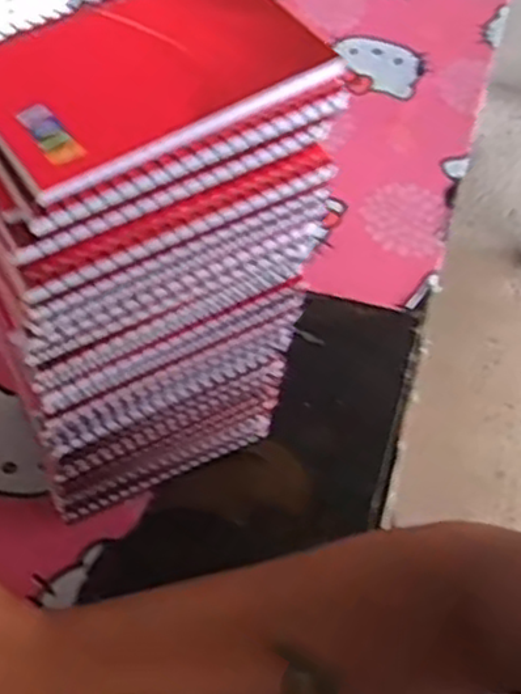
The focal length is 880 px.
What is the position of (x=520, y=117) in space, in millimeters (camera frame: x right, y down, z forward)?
(630, -566, 2174)

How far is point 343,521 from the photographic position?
1.806 feet

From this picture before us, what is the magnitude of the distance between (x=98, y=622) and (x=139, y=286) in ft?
0.526

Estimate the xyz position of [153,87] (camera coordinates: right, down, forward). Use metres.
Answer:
(-0.039, -0.097, 0.315)

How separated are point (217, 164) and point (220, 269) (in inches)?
2.17

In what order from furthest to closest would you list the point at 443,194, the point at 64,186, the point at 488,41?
the point at 488,41 > the point at 443,194 > the point at 64,186

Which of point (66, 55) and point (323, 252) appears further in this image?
point (323, 252)

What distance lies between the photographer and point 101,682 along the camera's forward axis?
39.2 cm

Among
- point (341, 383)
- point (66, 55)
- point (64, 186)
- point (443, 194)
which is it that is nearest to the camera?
point (64, 186)

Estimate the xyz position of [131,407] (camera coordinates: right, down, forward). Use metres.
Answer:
(-0.062, 0.028, 0.419)

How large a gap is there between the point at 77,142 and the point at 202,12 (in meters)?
0.087

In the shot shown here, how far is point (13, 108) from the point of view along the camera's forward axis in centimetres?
30.1

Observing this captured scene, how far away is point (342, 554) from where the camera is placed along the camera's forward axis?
0.434 metres

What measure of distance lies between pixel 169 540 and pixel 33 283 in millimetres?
264

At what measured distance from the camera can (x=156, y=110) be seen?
309mm

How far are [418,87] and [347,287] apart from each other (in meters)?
0.229

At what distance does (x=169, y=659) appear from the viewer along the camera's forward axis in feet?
1.330

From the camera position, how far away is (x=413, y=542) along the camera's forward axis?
43.6 cm

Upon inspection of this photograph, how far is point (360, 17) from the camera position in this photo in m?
0.784

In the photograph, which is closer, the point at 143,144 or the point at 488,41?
the point at 143,144

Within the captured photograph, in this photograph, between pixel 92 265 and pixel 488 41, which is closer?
pixel 92 265

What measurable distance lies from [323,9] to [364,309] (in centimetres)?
32.0

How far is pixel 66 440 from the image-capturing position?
0.412 metres
